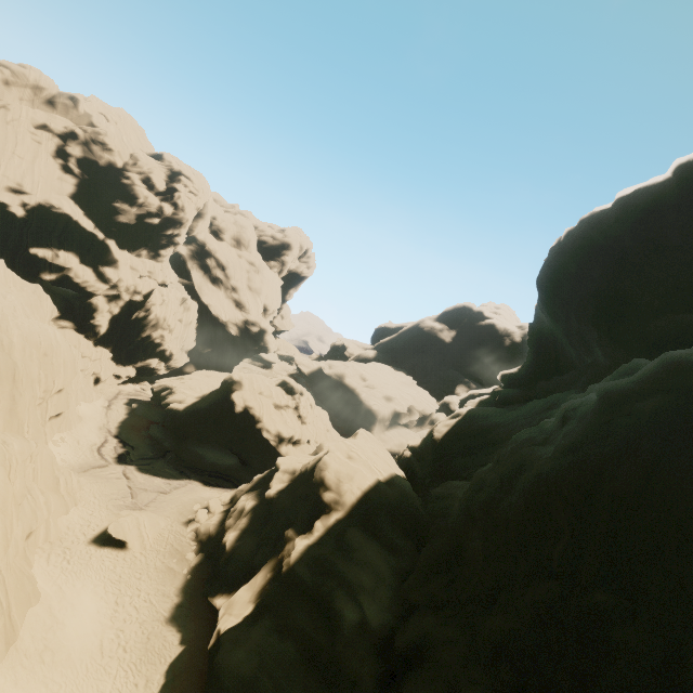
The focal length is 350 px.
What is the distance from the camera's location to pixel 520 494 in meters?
14.6

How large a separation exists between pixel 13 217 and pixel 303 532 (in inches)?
2138

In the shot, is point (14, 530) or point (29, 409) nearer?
point (14, 530)

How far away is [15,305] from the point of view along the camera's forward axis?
121 ft

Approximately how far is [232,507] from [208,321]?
52.5m

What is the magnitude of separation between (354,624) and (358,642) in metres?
0.77

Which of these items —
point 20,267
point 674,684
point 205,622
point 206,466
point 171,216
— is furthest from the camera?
point 171,216

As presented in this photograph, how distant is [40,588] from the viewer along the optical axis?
65.9 feet

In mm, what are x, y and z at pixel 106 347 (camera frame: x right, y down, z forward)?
(-36167, 82, 52250)

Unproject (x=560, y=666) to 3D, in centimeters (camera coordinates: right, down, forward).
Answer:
(769, 1151, 1246)

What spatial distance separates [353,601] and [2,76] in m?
75.5

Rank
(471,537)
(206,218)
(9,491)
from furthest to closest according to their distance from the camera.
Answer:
(206,218) → (471,537) → (9,491)

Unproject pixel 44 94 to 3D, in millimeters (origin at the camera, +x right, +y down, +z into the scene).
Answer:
(-44957, -37531, 51656)

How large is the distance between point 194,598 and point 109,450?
21.3 meters

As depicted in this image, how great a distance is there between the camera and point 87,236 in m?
50.4

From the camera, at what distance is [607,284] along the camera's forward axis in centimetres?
3183

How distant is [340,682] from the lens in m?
16.8

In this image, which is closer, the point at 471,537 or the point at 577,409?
the point at 577,409

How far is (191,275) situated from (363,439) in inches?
2391

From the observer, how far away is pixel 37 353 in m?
33.3

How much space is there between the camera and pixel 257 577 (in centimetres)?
2222

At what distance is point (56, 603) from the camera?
19.6 meters
